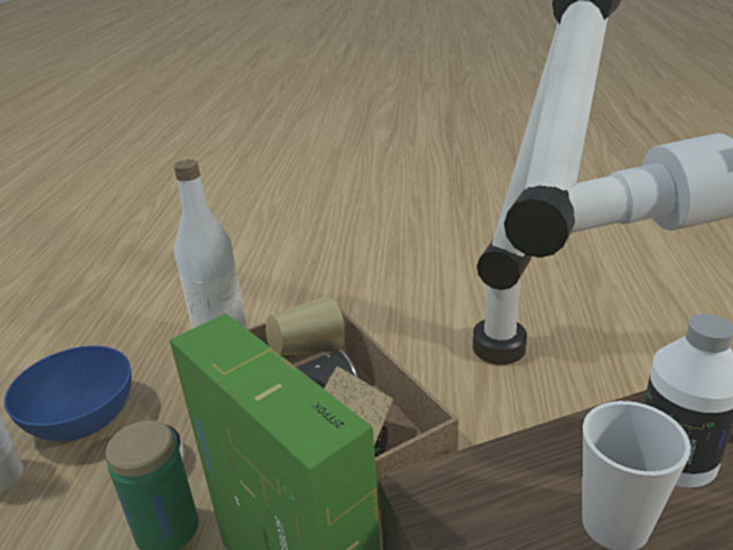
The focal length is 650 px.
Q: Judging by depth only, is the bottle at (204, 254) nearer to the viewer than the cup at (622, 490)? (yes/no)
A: no
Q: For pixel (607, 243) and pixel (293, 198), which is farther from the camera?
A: Pixel (293, 198), I'd say.
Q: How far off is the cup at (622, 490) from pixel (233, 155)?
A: Around 141.9 cm.
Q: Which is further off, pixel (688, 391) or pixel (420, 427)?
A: Pixel (420, 427) is further away.
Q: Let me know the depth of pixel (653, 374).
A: I'd estimate 49.9 cm.
